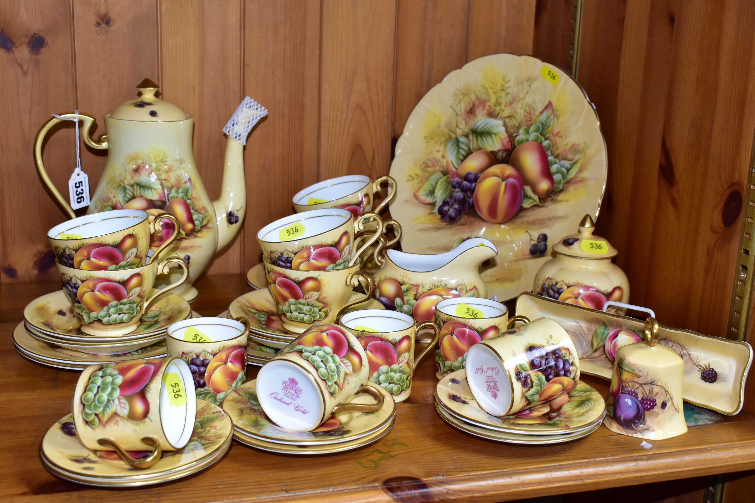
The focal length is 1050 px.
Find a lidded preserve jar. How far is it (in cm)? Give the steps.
Location: (583, 271)
Endpoints: (549, 260), (628, 287)
Apparent span = sqrt((628 - 549)^2 + (287 - 260)^2) = 83 px
Physical span ≈ 7.4 cm
Depth = focal length * physical span / apparent span = 1050 * 7.4 / 83 = 93.6 cm
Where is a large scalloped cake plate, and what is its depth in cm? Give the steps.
Location: (497, 129)
Endpoints: (445, 251), (553, 65)
Apparent span = sqrt((553 - 445)^2 + (251 - 65)^2) = 215 px
Physical span ≈ 22.0 cm
Depth = focal length * physical span / apparent span = 1050 * 22.0 / 215 = 107.4 cm
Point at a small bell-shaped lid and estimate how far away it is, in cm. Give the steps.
Location: (148, 107)
Endpoints: (113, 110), (186, 114)
Apparent span = sqrt((186 - 113)^2 + (114 - 110)^2) = 73 px
Physical span ≈ 6.6 cm
Depth = focal length * physical span / apparent span = 1050 * 6.6 / 73 = 94.9 cm
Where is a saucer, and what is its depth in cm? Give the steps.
Location: (119, 472)
Endpoints: (45, 466), (229, 442)
Apparent span = sqrt((229 - 45)^2 + (466 - 442)^2) = 186 px
Physical span ≈ 12.7 cm
Depth = focal length * physical span / apparent span = 1050 * 12.7 / 186 = 71.7 cm
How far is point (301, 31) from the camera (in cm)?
107.1
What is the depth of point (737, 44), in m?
0.841
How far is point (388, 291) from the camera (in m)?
0.955
